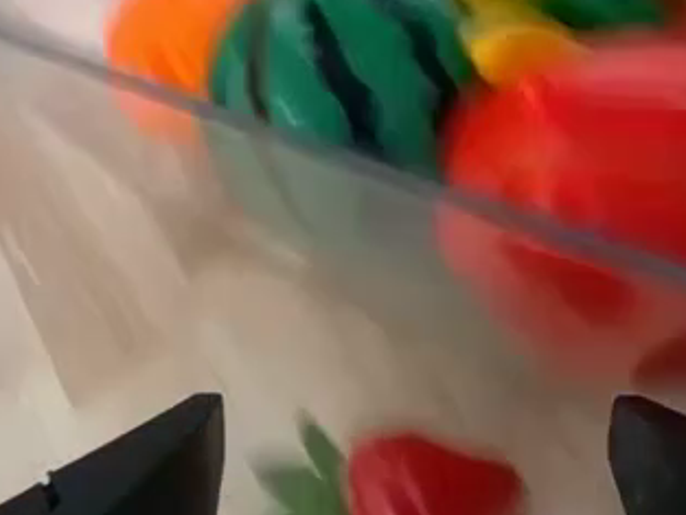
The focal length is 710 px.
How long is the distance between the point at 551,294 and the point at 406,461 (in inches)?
1.64

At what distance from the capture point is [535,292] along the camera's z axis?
4.55 inches

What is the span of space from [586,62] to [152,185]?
13.9 cm

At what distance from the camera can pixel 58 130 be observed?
240 mm

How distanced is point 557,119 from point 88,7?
0.22 m

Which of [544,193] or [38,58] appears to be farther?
[38,58]

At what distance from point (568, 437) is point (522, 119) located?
0.225 ft

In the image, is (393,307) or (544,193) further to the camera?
(393,307)

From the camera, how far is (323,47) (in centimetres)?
13.0

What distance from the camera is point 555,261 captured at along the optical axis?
0.361 ft

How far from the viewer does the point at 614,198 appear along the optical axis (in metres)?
0.10

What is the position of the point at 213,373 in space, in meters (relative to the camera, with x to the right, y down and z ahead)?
(-0.032, 0.029, 0.175)

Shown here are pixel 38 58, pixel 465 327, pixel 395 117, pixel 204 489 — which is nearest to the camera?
pixel 204 489

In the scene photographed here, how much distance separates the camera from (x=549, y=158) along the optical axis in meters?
0.11

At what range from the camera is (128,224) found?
209 millimetres

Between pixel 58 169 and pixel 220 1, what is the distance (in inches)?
3.41

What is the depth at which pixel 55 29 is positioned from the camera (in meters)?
0.27

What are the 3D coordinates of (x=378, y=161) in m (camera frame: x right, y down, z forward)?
(0.006, -0.017, 0.129)

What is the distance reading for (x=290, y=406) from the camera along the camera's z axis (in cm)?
16.5

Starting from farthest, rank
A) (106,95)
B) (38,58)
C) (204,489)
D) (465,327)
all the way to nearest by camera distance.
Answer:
1. (38,58)
2. (106,95)
3. (465,327)
4. (204,489)

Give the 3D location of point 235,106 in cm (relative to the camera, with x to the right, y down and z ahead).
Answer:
(-2.0, -2.8, 13.7)

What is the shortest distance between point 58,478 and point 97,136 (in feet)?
0.58

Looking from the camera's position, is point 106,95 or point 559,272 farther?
point 106,95
